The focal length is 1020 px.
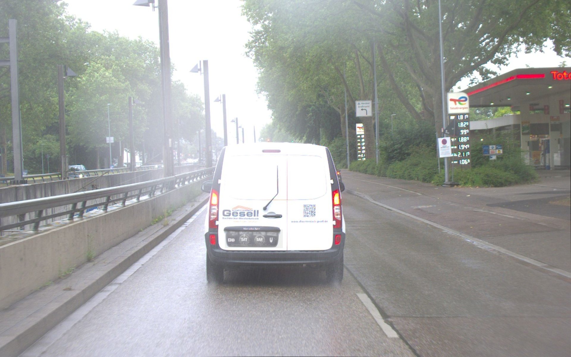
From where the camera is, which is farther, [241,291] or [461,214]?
[461,214]

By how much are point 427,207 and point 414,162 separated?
28.7 meters

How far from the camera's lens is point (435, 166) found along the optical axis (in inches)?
1999

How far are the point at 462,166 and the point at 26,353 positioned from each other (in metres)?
41.5

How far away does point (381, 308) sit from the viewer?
11352 mm

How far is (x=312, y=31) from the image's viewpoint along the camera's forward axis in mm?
63032

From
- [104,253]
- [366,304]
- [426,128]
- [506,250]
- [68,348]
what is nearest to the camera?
[68,348]

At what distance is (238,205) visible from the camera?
12.0m

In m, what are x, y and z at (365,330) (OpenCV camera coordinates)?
(0.77, 1.46, 9.65)

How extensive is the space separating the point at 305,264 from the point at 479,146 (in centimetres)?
3739

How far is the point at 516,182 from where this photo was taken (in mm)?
44136

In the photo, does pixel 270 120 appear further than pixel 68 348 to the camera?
Yes

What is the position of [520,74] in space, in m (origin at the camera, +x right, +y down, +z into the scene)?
(13.08, -5.50, 56.23)

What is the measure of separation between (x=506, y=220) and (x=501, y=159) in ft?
80.4

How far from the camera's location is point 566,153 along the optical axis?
216 feet

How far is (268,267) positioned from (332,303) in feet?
2.82

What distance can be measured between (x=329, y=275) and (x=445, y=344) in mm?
3482

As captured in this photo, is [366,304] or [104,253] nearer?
[366,304]

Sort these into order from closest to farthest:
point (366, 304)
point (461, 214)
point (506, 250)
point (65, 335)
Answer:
point (65, 335), point (366, 304), point (506, 250), point (461, 214)

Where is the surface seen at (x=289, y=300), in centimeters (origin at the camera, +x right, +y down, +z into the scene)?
(7, 144, 1169)

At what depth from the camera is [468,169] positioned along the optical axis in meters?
46.7

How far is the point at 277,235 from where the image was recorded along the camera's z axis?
12.0 meters

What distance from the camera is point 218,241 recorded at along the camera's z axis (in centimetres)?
1198
